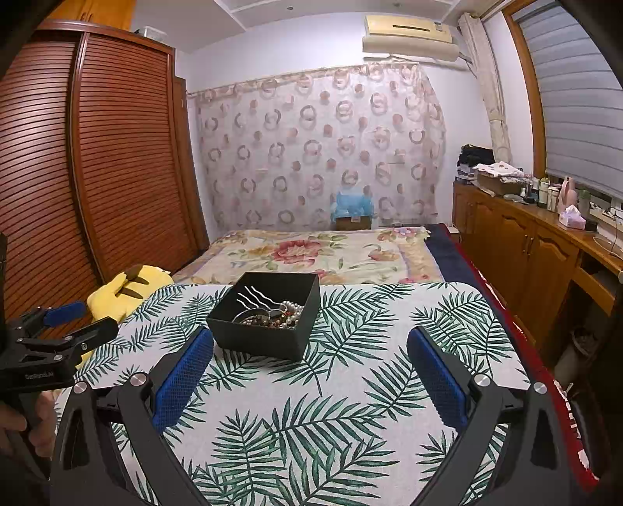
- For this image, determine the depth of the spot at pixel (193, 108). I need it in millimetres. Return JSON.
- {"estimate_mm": 1833}
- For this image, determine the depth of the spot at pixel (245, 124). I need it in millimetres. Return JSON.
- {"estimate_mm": 1902}
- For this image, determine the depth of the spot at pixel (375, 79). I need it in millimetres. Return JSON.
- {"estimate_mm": 1595}
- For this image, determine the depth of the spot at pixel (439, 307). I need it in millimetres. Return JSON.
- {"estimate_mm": 336}
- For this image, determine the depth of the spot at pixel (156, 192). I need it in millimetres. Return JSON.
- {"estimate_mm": 1047}
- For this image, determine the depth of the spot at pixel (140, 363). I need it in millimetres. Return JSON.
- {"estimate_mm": 281}
